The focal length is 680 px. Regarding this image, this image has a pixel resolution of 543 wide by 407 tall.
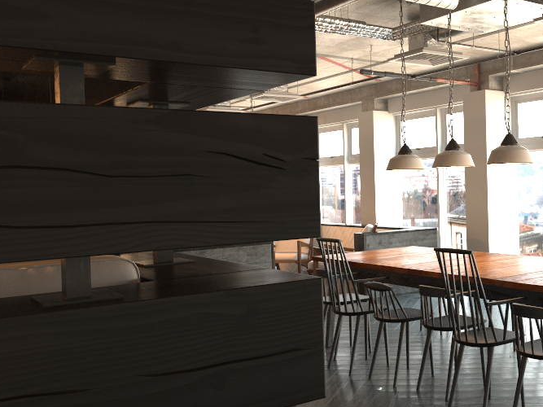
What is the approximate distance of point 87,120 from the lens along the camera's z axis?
1453 millimetres

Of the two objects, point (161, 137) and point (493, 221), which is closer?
point (161, 137)

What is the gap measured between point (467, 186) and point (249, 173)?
7877 mm

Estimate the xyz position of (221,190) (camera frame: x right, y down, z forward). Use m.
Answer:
(-0.10, -0.03, 1.56)

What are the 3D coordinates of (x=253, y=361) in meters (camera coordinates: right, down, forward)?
(-0.03, 0.35, 1.59)

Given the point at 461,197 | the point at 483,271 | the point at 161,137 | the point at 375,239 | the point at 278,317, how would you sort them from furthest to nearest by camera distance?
the point at 461,197
the point at 375,239
the point at 483,271
the point at 278,317
the point at 161,137

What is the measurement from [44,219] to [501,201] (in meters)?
8.09

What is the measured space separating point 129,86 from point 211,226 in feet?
1.96

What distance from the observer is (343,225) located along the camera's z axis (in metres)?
10.8

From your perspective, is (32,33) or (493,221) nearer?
(32,33)

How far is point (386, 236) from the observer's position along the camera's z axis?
8.68 m

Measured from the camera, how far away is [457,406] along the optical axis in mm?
4171

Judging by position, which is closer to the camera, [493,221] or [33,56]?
[33,56]

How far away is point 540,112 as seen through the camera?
8.43 m

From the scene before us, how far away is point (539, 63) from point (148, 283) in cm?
726

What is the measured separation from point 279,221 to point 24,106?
539 millimetres

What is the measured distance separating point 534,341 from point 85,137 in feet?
10.2

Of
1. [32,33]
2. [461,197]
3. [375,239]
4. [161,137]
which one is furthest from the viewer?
[461,197]

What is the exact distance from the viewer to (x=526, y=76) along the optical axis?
8.38 metres

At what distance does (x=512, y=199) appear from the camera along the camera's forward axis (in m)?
8.88

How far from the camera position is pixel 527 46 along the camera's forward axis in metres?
7.85

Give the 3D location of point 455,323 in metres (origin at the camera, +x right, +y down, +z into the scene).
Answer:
(1.22, 0.82, 4.46)

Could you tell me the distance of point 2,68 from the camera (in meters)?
1.64
